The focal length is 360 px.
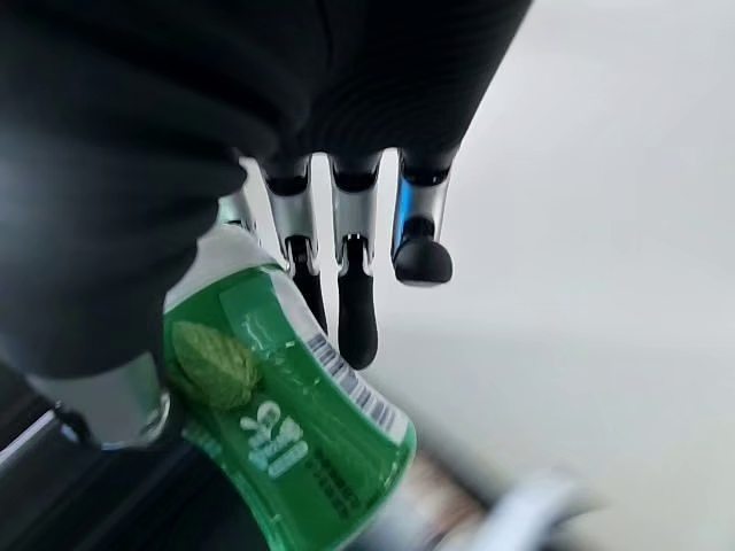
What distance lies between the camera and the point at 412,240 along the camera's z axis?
5.00 inches

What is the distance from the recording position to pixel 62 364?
0.062 meters

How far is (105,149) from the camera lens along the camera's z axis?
0.045 meters

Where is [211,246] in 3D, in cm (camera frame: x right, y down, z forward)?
(-4.2, -1.4, 11.0)

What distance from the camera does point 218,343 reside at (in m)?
0.096

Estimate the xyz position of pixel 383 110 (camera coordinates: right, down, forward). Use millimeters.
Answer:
(7, -36, 72)

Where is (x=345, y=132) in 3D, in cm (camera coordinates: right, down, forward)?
(-0.1, -3.4, 7.8)

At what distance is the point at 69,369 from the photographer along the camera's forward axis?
6.3 cm

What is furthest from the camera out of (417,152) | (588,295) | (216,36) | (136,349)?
(588,295)

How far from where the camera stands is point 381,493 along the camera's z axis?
0.093 m

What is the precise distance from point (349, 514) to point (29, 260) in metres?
0.085

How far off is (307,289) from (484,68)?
102 millimetres

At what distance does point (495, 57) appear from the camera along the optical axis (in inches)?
2.51

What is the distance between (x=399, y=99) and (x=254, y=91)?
0.029 m

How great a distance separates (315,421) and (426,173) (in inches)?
3.13

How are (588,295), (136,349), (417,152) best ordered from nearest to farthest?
1. (136,349)
2. (417,152)
3. (588,295)

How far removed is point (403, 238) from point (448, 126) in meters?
0.056

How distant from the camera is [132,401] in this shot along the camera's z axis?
7.3 cm

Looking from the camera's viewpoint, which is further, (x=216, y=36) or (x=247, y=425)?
(x=247, y=425)

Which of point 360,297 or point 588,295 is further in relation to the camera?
point 588,295

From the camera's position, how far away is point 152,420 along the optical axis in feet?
0.265

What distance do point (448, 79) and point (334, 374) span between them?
75 mm
